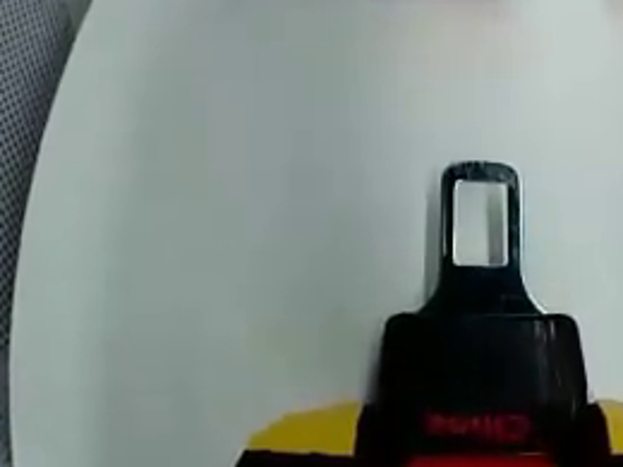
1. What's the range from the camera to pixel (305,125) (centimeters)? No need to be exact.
17
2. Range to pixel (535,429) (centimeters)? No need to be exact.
10
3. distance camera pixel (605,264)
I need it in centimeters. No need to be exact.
13
